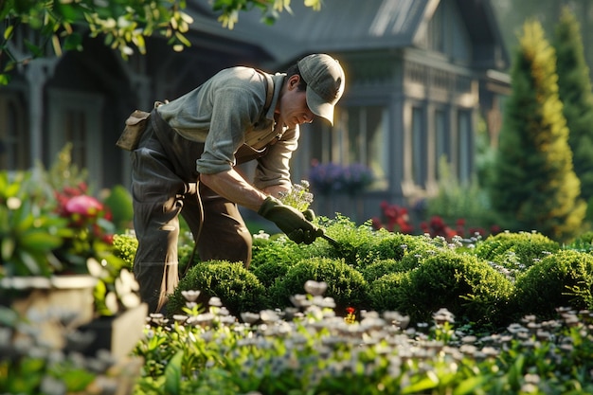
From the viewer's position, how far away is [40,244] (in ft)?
10.1

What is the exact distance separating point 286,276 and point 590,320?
5.90 ft

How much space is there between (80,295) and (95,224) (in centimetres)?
29

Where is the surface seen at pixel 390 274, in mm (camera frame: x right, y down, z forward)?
(557, 454, 5539)

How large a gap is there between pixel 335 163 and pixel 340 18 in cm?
270

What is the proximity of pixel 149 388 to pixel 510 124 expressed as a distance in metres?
14.2

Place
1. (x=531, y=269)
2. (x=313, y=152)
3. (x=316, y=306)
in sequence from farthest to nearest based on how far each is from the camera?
(x=313, y=152) > (x=531, y=269) > (x=316, y=306)

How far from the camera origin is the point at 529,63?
1697 centimetres

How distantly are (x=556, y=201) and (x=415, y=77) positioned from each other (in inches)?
146

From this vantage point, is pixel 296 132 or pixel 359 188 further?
pixel 359 188

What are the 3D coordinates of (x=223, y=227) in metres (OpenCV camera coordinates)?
(-0.47, 0.19, 6.02)

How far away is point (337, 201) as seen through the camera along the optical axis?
1695 centimetres

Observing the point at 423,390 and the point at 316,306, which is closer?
the point at 423,390

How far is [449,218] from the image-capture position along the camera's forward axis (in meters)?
17.1

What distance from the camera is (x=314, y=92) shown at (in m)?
5.16

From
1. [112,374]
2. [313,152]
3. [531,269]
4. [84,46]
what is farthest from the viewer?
[313,152]

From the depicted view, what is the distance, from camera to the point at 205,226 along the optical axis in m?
6.05

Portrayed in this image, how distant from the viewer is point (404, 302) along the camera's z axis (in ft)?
16.9

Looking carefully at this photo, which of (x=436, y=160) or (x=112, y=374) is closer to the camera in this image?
(x=112, y=374)

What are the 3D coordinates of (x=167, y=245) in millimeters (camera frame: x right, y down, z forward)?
(-767, 287, 5559)

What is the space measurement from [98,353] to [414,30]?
545 inches

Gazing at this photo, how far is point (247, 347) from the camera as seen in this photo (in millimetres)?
4176

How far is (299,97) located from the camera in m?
5.27
